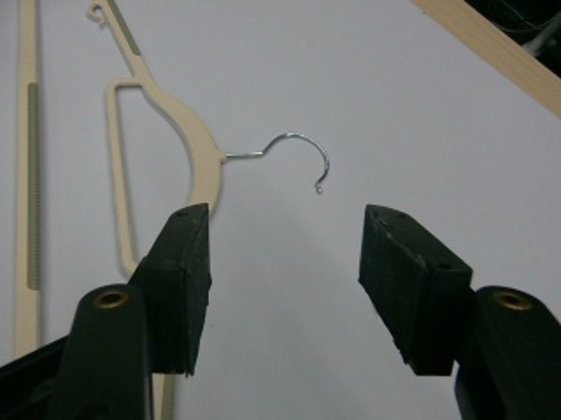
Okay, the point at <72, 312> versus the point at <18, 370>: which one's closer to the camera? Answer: point at <18, 370>
